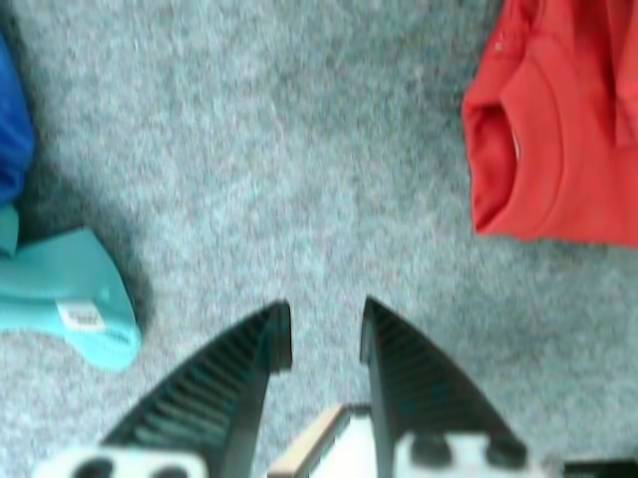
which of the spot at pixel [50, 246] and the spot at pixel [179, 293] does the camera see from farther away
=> spot at pixel [179, 293]
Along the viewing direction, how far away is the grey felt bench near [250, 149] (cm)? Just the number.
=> 17.1
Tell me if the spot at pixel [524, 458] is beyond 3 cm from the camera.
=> Yes
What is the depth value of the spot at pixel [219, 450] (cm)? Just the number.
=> 7.7
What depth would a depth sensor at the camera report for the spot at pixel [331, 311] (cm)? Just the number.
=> 20.0
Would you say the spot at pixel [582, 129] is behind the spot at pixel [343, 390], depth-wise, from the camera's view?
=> No
